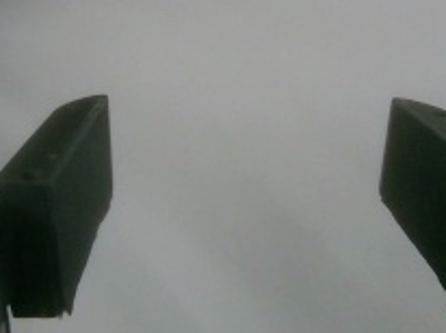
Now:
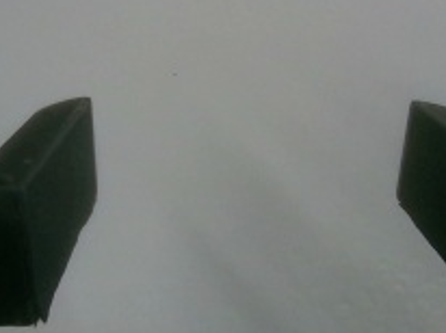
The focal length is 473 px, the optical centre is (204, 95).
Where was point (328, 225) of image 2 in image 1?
[323, 306]
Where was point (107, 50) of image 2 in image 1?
[123, 123]
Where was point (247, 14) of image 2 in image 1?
[254, 93]
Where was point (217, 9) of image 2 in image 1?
[226, 87]
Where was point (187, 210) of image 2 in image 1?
[195, 285]
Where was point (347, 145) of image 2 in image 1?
[343, 228]
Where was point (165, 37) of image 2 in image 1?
[178, 113]
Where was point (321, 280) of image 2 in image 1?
out of view
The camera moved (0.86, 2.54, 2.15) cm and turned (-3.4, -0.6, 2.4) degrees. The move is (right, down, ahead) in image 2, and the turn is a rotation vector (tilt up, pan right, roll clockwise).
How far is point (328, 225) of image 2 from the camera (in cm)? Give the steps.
In image 1: (323, 306)
Lens distortion: small
With the camera's turn undone = (323, 306) rotated by (3.4, 0.6, -2.4) degrees = (333, 269)
Disparity in y = 269 - 225 = 44 px
Pixels from centre = 269 - 95 = 174 px
Depth = (focal length × move down - pixels from centre × move ahead) / disparity = (473 × 2.54 - 174 × 2.15) / 44 = (1201.42 - 374.1) / 44 = 827.32 / 44 = 18.8 cm
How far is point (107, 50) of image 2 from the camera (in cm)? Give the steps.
In image 1: (123, 123)
Lens distortion: small
With the camera's turn undone = (123, 123) rotated by (3.4, 0.6, -2.4) degrees = (129, 98)
Disparity in y = 98 - 50 = 48 px
Pixels from centre = 98 - 95 = 3 px
Depth = (focal length × move down - pixels from centre × move ahead) / disparity = (473 × 2.54 - 3 × 2.15) / 48 = (1201.42 - 6.45) / 48 = 1194.97 / 48 = 24.9 cm
